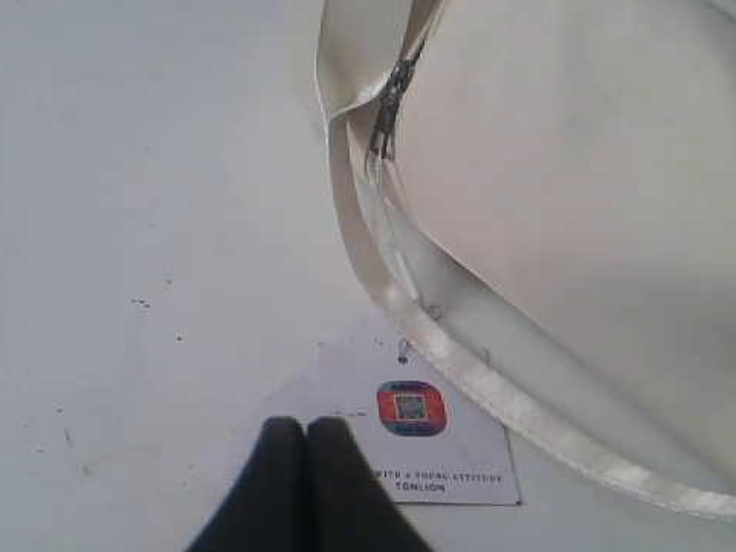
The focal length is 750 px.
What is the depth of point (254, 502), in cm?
8.9
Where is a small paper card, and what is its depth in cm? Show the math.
Position in the image: (426, 431)
Opposite edges: (317, 356), (480, 504)
Apparent span = √((480 - 317)² + (504 - 356)²) = 220 px
Actual span ≈ 8.4 cm
Depth = focal length · actual span / apparent span = 750 · 8.4 / 220 = 28.6 cm
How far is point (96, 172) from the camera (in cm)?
39.9
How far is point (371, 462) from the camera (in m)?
0.271
